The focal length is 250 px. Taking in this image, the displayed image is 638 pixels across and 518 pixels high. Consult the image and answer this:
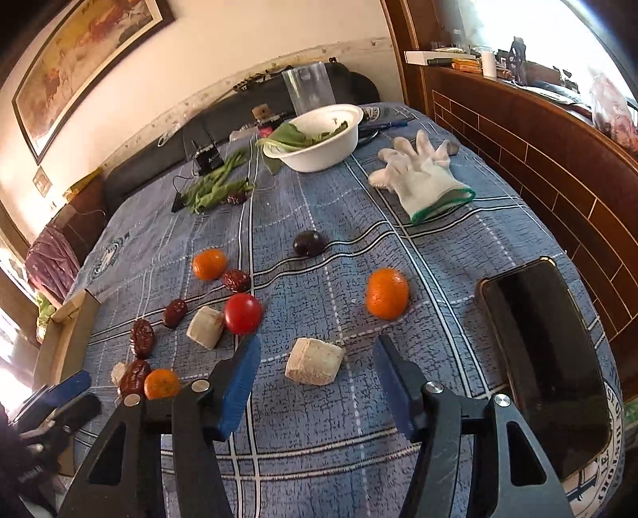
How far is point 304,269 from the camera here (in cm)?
21.1

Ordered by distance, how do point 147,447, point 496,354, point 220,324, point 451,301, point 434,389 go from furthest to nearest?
point 220,324, point 451,301, point 496,354, point 434,389, point 147,447

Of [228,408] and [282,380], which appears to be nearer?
[228,408]

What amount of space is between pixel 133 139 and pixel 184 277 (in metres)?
1.730

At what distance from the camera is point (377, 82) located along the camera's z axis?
1.041m

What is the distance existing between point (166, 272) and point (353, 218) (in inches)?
9.28

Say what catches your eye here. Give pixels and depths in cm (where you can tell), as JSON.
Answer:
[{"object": "wooden ledge", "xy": [558, 159]}, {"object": "mandarin", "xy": [387, 294], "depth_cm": 14.3}, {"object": "red tomato", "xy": [243, 314], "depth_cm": 17.3}, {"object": "dark plum", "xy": [308, 243], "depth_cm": 20.9}, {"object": "pale cube", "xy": [315, 361], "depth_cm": 13.1}, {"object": "glass", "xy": [307, 86]}]

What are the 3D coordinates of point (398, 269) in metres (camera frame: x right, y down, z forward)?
(0.062, -0.004, 0.173)

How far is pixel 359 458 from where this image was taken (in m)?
0.108

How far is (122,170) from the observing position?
3.793 feet

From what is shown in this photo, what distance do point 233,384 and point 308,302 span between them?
0.114 metres

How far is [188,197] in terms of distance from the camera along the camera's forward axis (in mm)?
387

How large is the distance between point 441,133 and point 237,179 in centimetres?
34.6

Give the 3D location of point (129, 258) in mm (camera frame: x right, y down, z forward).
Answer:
(-331, -30, 347)

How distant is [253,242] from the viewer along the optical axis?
25.1 cm

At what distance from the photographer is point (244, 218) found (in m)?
0.288

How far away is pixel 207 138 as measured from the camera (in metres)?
1.076

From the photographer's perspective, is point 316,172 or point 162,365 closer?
point 162,365
